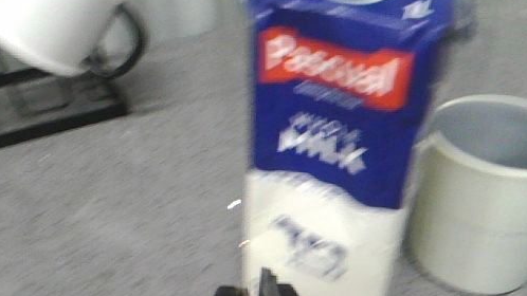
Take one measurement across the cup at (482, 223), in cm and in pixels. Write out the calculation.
Real size: about 12.0 cm
Endpoints: (461, 291), (523, 99)
Apparent size = sqrt((523 - 461)^2 + (291 - 99)^2) = 202 px
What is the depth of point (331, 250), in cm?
23.9
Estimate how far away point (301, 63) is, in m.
0.189
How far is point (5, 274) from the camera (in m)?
0.342
